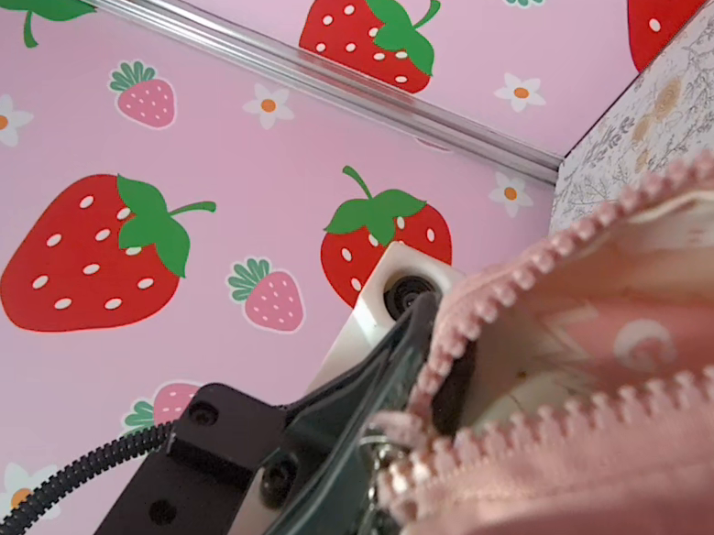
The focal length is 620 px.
What depth would a depth sensor at the camera report for pixel [375, 23] (meters)?
0.714m
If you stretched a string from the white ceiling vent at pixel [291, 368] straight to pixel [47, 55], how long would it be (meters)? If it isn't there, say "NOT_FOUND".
NOT_FOUND
